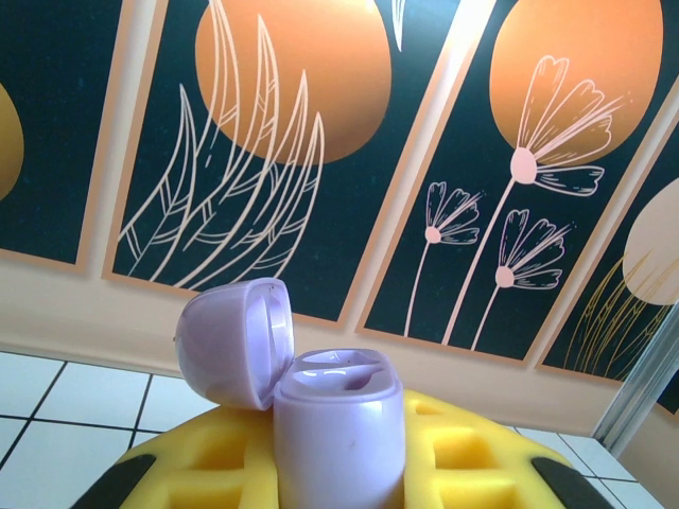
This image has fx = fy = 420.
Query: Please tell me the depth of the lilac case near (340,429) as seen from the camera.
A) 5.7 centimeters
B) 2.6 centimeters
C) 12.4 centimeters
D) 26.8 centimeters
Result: A
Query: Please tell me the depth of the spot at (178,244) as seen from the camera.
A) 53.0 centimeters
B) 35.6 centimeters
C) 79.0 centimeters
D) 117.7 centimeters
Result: A
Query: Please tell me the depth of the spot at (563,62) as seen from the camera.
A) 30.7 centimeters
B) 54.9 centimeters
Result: B
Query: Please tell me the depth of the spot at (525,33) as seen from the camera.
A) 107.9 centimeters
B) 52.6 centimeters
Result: B
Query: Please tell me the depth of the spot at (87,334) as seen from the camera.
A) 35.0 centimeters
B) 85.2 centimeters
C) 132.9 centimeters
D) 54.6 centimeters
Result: D
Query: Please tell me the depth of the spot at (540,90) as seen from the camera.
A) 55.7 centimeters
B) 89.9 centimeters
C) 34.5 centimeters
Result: A
